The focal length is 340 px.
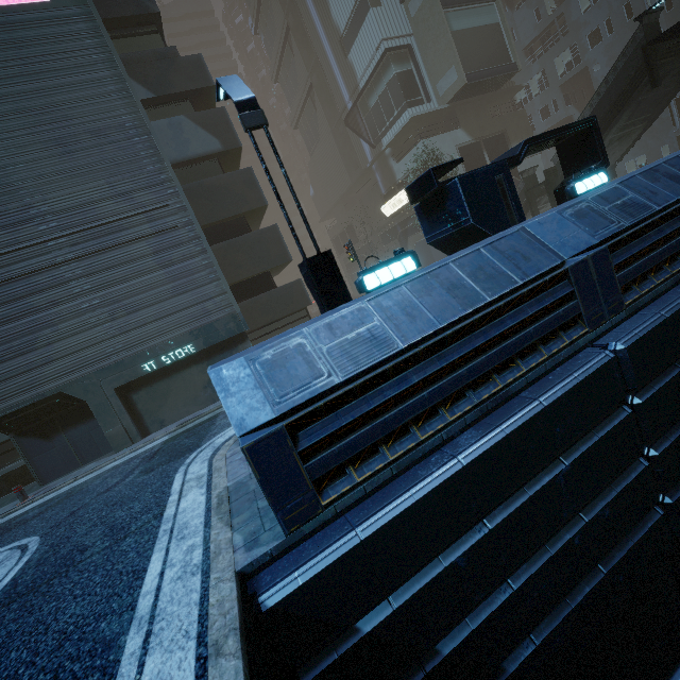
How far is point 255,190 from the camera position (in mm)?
17094

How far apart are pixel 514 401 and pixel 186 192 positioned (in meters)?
16.7

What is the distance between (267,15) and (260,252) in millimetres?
39972

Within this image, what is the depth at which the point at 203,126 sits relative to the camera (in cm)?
1628

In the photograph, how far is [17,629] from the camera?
14.2ft

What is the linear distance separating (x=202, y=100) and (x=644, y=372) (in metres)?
20.8

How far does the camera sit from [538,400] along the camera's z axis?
4.67 meters

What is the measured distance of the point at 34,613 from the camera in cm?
450

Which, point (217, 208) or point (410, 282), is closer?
point (410, 282)

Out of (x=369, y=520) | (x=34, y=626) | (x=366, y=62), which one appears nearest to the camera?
(x=369, y=520)

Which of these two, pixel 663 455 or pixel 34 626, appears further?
pixel 663 455

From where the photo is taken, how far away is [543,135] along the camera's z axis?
28.9 feet

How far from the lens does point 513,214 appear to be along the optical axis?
8102mm

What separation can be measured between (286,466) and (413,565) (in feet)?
6.09

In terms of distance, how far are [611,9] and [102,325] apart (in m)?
45.4

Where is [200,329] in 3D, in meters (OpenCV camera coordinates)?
(-5.52, -0.40, 13.42)

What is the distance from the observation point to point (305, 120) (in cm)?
4200

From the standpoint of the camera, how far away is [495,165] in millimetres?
7855

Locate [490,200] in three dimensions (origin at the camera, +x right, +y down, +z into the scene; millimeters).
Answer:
(3449, -3206, 7801)

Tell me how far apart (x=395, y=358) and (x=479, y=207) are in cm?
518

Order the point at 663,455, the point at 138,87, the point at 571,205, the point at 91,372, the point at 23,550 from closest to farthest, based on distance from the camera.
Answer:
1. the point at 663,455
2. the point at 571,205
3. the point at 23,550
4. the point at 91,372
5. the point at 138,87

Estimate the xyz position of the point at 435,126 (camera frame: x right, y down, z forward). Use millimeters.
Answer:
(8137, -18229, 29094)

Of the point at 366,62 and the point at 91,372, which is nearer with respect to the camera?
the point at 91,372
